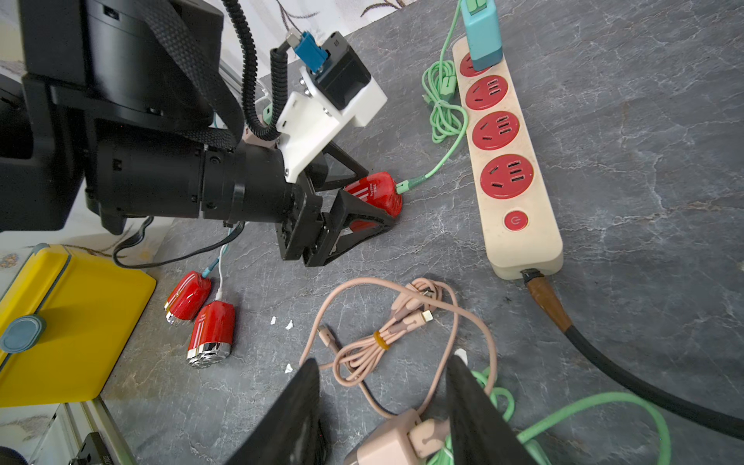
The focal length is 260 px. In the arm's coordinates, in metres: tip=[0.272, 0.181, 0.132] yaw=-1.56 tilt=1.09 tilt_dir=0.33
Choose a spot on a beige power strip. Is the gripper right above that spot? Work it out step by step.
Beige power strip: pixel (517, 220)
Spot straight below the gripper: (470, 384)
Error right in the picture ≈ 0.057 m
Error up in the picture ≈ 0.092 m
Picture right, in the arm's axes = (cos(yaw), sin(yaw)) = (cos(-1.56), sin(-1.56)) = (0.011, -1.000)
Picture up, in the arm's axes = (-sin(yaw), cos(yaw)) = (1.000, 0.011)
Move = error right * picture right + error up * picture up = 0.057 * (0.011, -1.000) + 0.092 * (1.000, 0.011) = (0.093, -0.056) m
Goal = tip + move = (0.272, 0.181) + (0.093, -0.056) = (0.365, 0.125) m
Length of the move = sqrt(0.093^2 + (-0.056)^2) = 0.109 m
Lined up (within 0.02 m)? 0.109 >= 0.02, so no
